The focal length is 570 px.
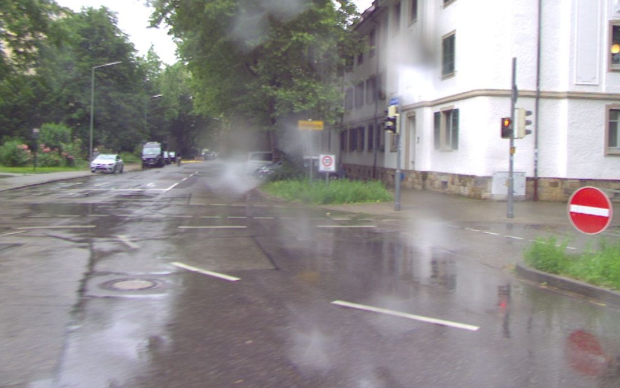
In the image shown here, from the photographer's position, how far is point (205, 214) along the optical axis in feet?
48.9

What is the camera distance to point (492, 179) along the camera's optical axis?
20612 millimetres

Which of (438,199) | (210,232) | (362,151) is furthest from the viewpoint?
(362,151)

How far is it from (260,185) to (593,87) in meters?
14.8

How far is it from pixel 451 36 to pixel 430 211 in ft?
29.8

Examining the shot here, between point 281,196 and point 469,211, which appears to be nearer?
point 469,211

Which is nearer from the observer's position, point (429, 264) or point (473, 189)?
point (473, 189)

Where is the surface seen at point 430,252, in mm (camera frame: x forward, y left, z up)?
(9418, -1952, -904)

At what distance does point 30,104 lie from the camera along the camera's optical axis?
190 feet

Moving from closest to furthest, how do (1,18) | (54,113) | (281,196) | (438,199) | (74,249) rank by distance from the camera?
(74,249), (438,199), (281,196), (1,18), (54,113)

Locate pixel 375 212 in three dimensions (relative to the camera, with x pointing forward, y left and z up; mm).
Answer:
(17681, -1997, -525)

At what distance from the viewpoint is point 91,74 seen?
2447 inches

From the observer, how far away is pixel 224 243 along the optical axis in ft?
31.7

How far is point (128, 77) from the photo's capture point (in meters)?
69.7

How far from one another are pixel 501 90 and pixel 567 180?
394 centimetres

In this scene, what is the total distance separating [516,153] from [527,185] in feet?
13.6

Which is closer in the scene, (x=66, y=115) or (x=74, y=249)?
(x=74, y=249)

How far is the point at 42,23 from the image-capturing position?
27.1 meters

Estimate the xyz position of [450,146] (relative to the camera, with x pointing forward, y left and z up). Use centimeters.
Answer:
(2326, -570, 188)

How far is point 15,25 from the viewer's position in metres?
23.8

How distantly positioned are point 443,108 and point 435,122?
1.10 m

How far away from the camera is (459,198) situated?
810 inches

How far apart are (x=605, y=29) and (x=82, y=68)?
54.1 metres
